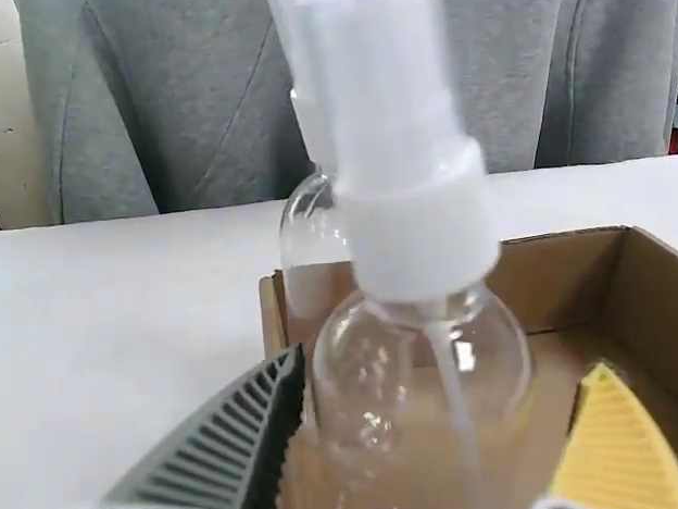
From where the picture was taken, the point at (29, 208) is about 98 cm away.
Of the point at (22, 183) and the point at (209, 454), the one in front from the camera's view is the point at (209, 454).
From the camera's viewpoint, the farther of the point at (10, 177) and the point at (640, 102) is the point at (10, 177).
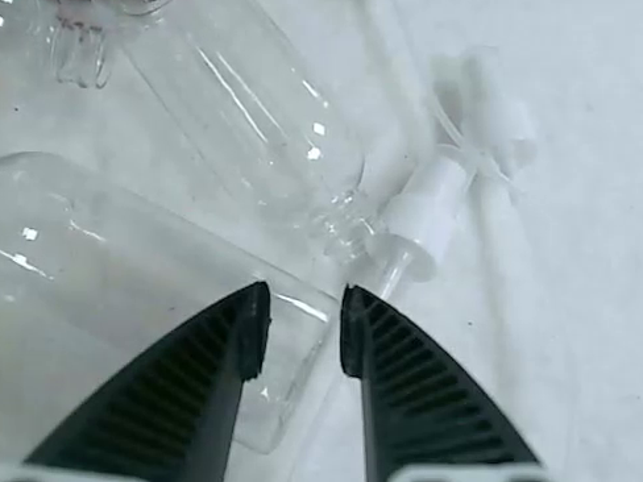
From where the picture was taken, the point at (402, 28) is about 23 cm away.
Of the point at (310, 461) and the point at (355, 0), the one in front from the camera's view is the point at (310, 461).
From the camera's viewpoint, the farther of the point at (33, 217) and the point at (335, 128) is the point at (335, 128).
